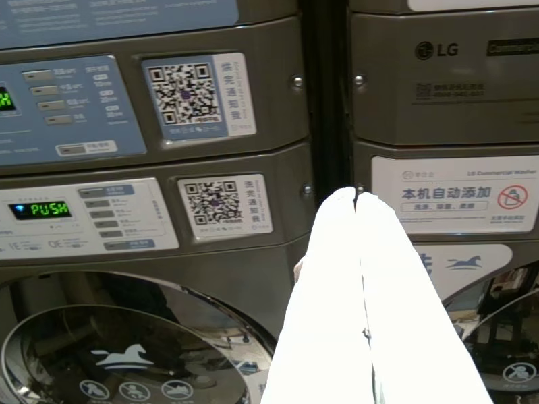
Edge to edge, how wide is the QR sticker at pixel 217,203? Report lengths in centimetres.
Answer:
10.4 cm.
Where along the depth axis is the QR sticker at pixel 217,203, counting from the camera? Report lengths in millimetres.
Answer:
545 mm.
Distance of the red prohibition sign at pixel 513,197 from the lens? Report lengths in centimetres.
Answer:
52.1 cm.
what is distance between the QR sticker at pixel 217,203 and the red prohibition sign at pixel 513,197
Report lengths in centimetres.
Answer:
35.3 cm.
